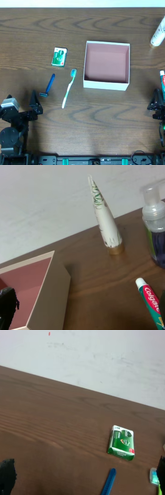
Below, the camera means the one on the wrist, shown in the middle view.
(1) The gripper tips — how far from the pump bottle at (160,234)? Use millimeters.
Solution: 218 mm
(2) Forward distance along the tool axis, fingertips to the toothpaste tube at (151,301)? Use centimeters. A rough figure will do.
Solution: 11 cm
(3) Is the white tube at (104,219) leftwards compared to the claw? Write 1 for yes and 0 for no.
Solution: 0
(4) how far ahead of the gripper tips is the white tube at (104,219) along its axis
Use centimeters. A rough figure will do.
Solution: 28 cm
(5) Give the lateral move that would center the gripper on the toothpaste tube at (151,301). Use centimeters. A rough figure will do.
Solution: 10 cm to the right
